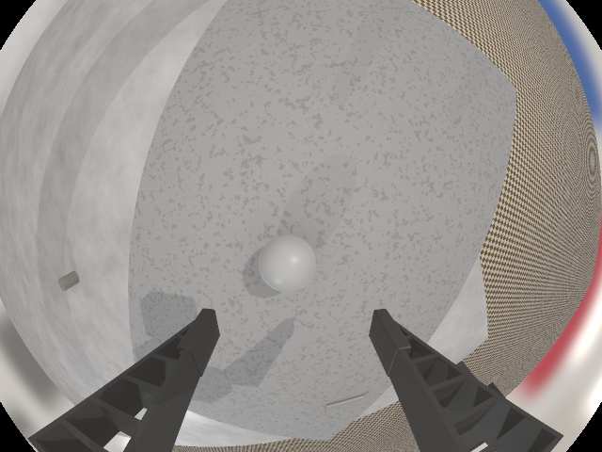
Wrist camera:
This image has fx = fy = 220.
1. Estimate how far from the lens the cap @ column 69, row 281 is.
15.1 cm
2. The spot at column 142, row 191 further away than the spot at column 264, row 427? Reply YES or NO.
NO
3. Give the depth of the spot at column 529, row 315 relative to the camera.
112.8 cm
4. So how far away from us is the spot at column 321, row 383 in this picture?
20.3 cm
